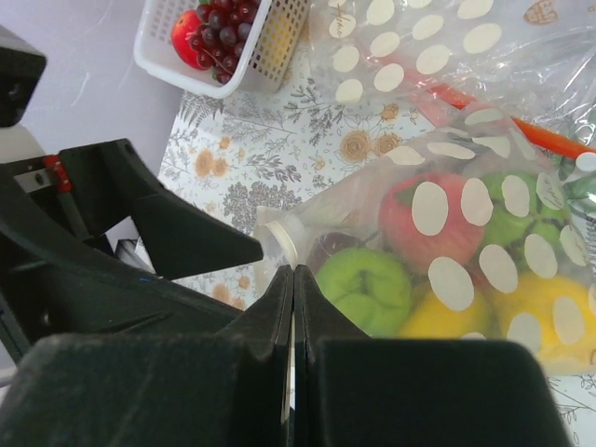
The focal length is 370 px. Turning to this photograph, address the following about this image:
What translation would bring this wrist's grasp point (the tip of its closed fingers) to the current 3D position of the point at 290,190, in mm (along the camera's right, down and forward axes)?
(-10, -69, 344)

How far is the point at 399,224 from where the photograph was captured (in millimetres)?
197

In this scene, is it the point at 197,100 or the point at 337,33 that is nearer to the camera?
the point at 337,33

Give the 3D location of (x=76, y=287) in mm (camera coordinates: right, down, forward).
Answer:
(-89, 24, 146)

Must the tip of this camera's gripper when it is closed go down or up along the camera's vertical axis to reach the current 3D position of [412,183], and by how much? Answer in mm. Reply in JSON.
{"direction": "up", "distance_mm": 45}

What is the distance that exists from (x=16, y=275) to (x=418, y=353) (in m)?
0.15

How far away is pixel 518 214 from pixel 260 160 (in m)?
0.36

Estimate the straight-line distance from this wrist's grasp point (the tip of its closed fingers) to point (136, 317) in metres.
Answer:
0.07

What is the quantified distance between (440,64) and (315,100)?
185mm

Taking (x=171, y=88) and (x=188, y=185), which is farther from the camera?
(x=171, y=88)

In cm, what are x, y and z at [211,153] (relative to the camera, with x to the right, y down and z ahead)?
(-14.1, -12.1, 59.6)

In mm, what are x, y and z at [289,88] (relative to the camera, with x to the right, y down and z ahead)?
(-13, -193, 505)

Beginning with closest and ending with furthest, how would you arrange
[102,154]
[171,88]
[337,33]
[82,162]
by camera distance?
1. [82,162]
2. [102,154]
3. [337,33]
4. [171,88]

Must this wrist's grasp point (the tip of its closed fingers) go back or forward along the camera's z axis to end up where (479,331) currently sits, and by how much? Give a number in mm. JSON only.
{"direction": "forward", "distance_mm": 53}

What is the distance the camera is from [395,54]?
358mm

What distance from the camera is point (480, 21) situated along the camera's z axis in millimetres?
317

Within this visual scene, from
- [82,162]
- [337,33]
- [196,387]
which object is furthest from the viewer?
[337,33]

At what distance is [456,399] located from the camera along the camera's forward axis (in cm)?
3.1

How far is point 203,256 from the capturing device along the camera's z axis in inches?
9.67

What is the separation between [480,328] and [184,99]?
2.001ft

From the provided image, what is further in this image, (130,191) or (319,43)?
(319,43)

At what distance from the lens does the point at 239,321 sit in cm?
8.9

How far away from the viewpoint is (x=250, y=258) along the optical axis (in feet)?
0.81

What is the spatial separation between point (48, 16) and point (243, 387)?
0.66 metres

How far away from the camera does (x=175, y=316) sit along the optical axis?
15.3cm

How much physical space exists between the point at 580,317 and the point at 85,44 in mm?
686

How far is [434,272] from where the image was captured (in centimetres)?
20.0
